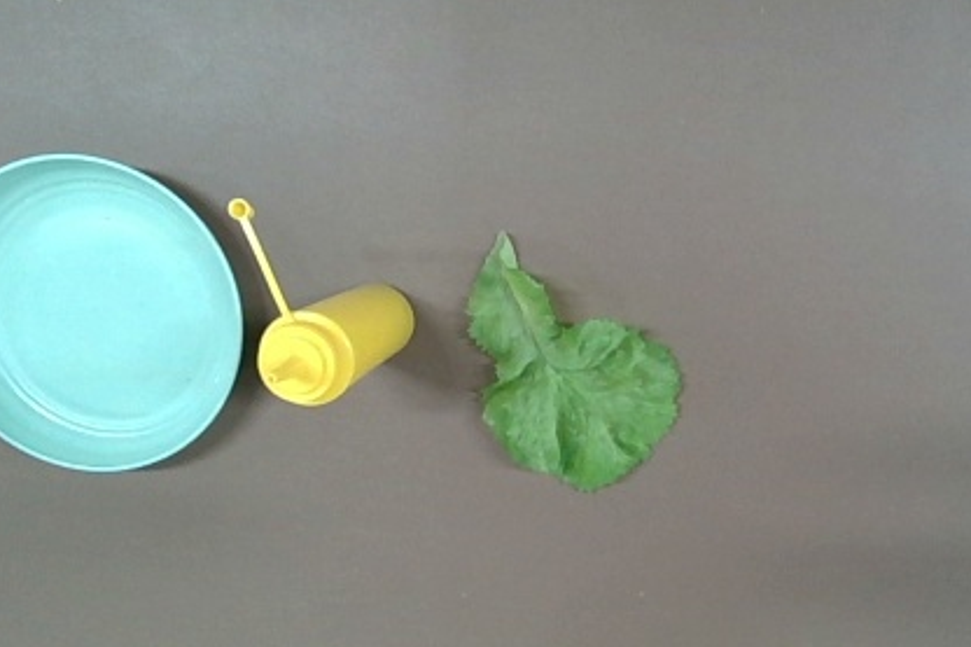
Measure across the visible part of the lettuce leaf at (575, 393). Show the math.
Physical size ≈ 14.5 cm
Edges: (467, 317), (652, 448)
Apparent size = √((652 - 467)² + (448 - 317)²) = 227 px
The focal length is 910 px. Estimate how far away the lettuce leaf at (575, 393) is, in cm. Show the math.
Depth = focal length · physical size / apparent size = 910 · 14.5 / 227 = 58.1 cm
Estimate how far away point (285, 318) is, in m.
0.438
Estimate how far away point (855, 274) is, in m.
0.565
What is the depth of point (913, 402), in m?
0.581
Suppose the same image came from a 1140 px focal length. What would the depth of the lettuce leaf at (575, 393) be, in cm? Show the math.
Depth = focal length · physical size / apparent size = 1140 · 14.5 / 227 = 72.8 cm
